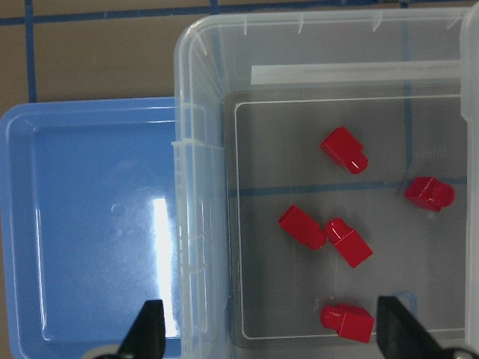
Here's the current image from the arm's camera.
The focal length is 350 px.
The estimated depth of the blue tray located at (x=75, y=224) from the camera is 43.2 cm.
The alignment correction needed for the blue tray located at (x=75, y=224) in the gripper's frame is 22.0 cm left and 2.5 cm down.
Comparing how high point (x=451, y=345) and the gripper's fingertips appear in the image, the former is lower.
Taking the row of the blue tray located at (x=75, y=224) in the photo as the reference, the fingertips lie below it.
